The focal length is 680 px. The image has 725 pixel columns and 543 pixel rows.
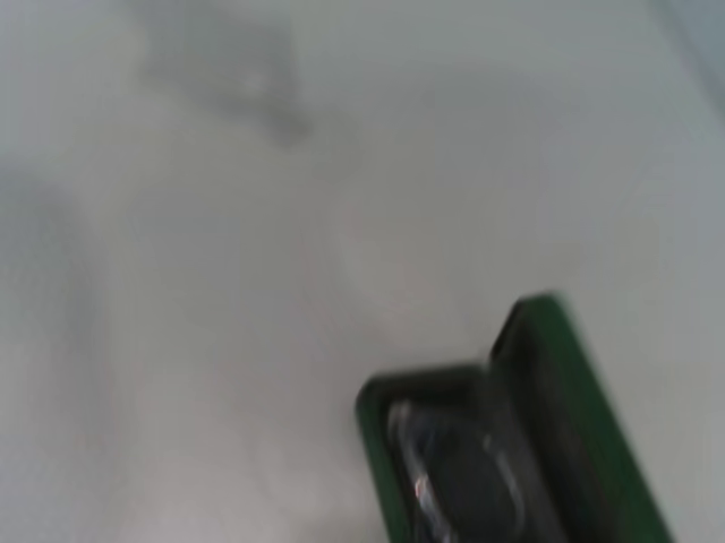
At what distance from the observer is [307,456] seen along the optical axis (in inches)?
10.82

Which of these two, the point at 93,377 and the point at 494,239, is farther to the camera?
the point at 494,239

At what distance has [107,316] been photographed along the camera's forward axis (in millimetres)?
279

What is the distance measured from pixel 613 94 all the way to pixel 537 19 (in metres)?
0.083

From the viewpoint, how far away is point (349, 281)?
12.98 inches

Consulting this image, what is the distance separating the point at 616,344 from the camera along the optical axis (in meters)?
0.368

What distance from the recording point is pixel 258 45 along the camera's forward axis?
1.331 feet

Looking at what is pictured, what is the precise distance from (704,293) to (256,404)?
0.285m

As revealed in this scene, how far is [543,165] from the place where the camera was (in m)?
0.433

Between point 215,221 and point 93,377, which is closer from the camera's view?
point 93,377

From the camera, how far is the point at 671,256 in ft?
1.397

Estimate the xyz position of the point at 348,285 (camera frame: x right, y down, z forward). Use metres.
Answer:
(-0.010, 0.006, 0.328)

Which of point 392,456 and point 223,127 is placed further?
point 223,127

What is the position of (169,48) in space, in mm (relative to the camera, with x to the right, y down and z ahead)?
(-110, -124, 380)

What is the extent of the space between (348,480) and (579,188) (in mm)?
251

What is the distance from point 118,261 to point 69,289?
0.023 m

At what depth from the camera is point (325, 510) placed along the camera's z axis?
0.871 feet
